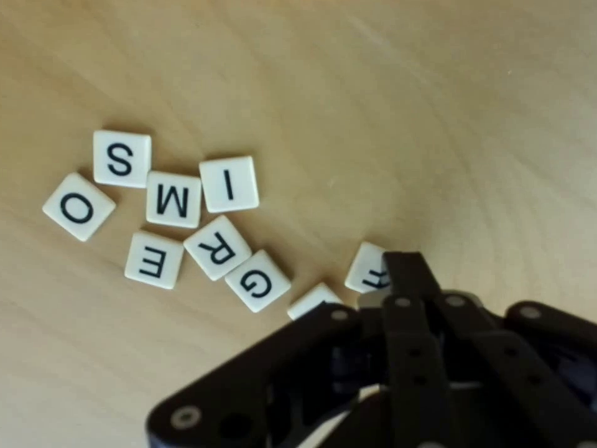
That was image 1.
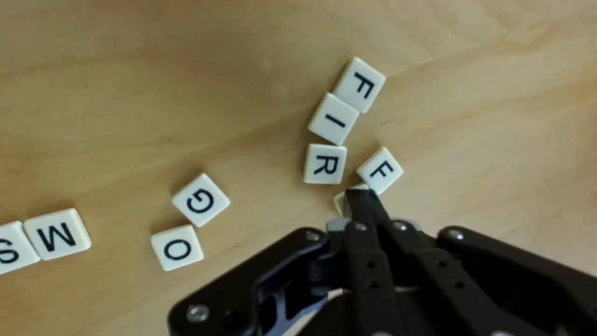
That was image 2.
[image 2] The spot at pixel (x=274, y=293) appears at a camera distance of 10.0 cm.
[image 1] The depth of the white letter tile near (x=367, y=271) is 17.2 cm.
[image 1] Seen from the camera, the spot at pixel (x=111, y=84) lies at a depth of 16.0 cm.
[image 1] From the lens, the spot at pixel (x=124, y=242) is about 17.6 cm away.
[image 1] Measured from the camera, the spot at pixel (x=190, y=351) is 18.7 cm away.
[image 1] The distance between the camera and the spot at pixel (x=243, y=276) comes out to 17.6 cm.
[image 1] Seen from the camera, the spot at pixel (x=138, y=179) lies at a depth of 16.5 cm.
